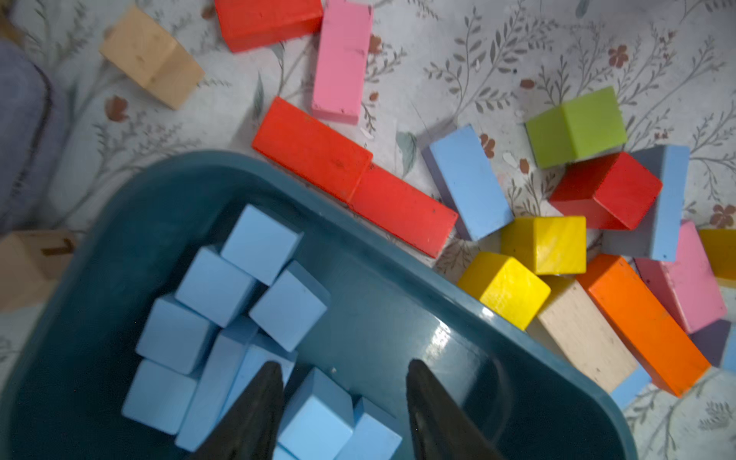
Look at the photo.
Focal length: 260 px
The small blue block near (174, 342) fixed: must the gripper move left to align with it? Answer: Yes
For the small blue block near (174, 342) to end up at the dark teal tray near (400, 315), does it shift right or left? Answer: right
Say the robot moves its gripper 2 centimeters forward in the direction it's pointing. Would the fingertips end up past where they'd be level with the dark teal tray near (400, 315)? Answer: No
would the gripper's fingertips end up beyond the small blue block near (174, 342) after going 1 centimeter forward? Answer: No
